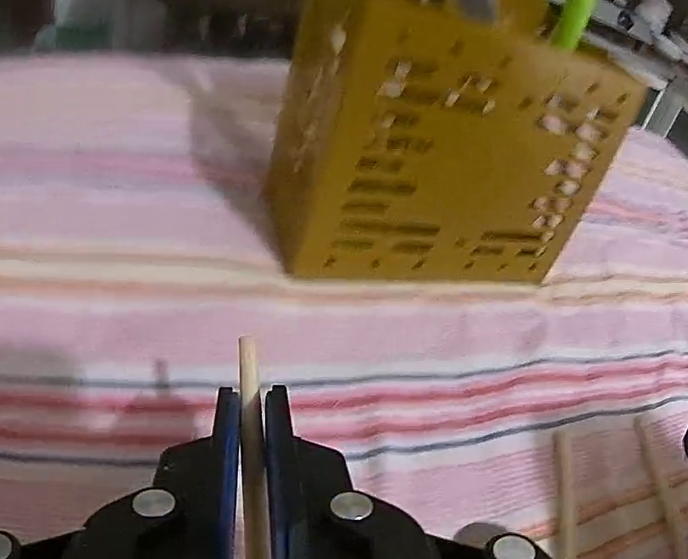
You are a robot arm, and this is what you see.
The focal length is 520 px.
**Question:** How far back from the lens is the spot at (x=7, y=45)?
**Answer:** 118.9 centimetres

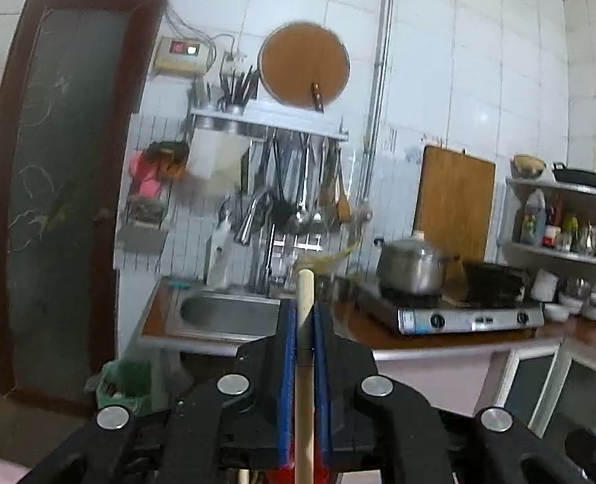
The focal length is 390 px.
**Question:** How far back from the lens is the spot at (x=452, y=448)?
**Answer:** 6.8 centimetres

